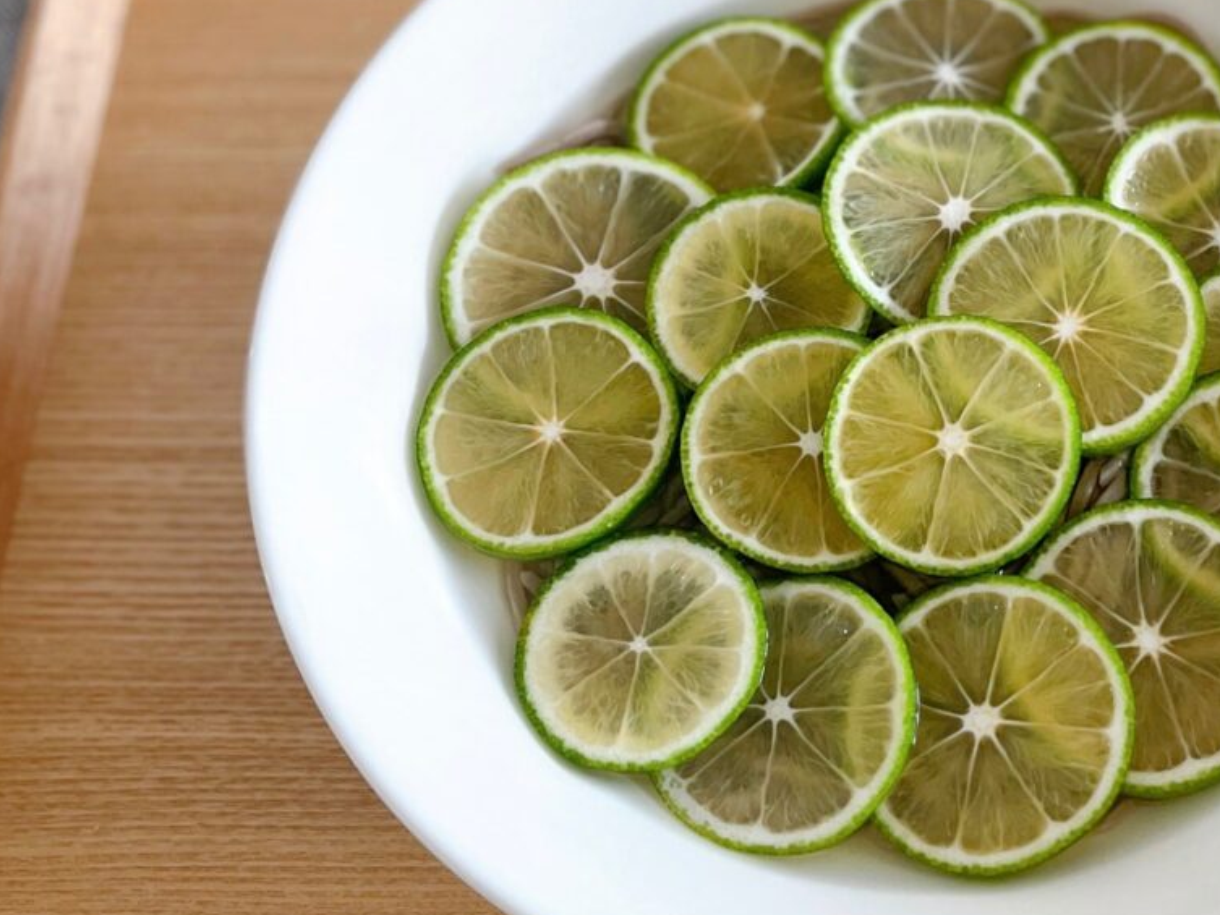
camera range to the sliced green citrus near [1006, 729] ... 45.3 centimetres
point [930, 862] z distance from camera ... 44.6 centimetres
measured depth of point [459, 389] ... 47.3 centimetres
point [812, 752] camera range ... 45.0 centimetres
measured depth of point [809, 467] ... 46.9 centimetres
